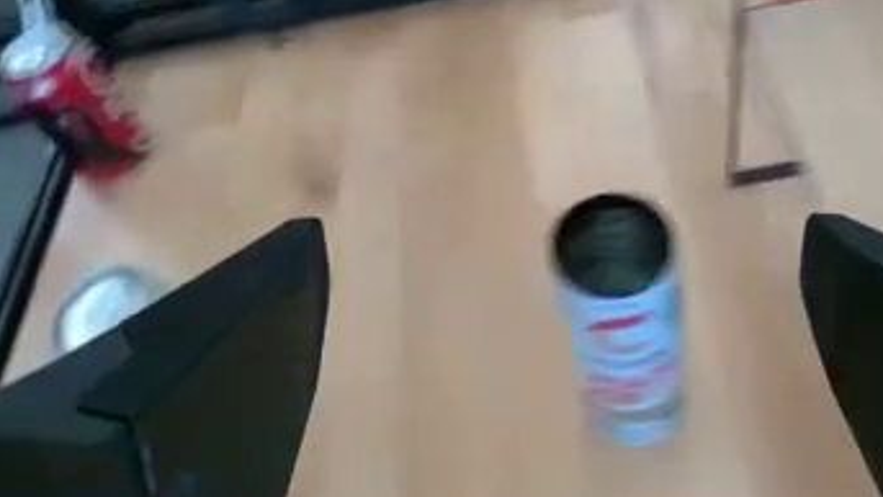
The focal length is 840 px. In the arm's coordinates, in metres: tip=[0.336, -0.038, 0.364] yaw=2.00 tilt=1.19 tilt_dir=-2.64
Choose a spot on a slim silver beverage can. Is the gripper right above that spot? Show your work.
Slim silver beverage can: at (109, 300)
Going straight down, the gripper lands: below the picture
Offset right in the picture ≈ -0.255 m
Offset up in the picture ≈ 0.193 m
Picture right, in the arm's axes = (cos(yaw), sin(yaw)) = (cos(2.00), sin(2.00)) = (-0.416, 0.909)
Picture up, in the arm's axes = (-sin(yaw), cos(yaw)) = (-0.909, -0.416)
Move = offset right × picture right + offset up × picture up = -0.255 × (-0.416, 0.909) + 0.193 × (-0.909, -0.416) = (-0.069, -0.312) m
Target = tip + move = (0.336, -0.038) + (-0.069, -0.312) = (0.267, -0.350) m
Distance to move = √((-0.069)² + (-0.312)²) = 0.320 m
Lined up (within 0.02 m)? 0.320 ≥ 0.02, so no
